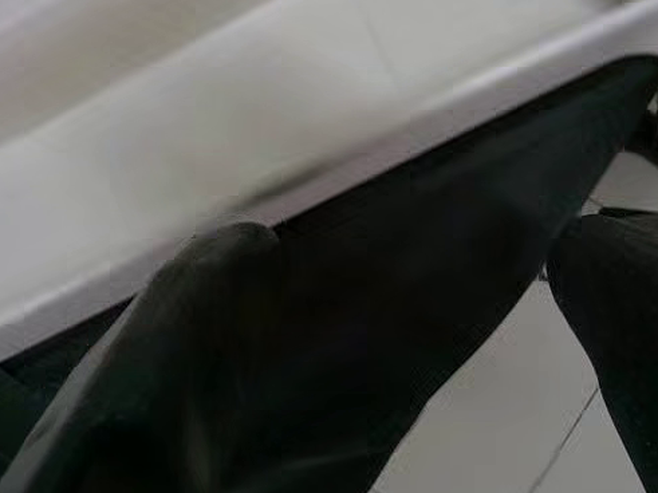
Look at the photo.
Distance of the surface at (121, 343) from the lens?
A: 6.4 cm B: 11.7 cm
Answer: A
closer to camera: the surface at (115, 62) or the surface at (428, 146)?
A: the surface at (428, 146) B: the surface at (115, 62)
Answer: A
How much extra distance from the camera does the surface at (229, 43) have compared with the surface at (107, 351)?
A: 7.9 cm B: 11.6 cm
Answer: A
